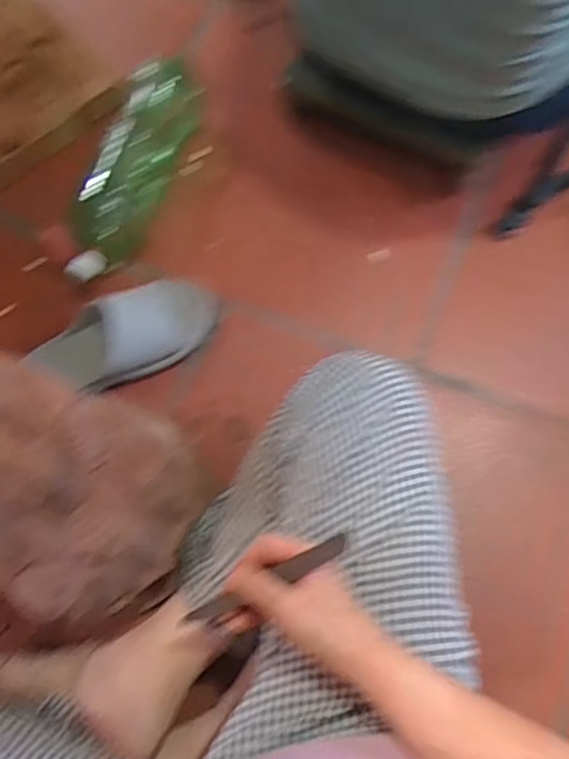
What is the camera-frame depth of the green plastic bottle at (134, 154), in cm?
77.4
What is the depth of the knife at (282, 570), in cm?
43.9
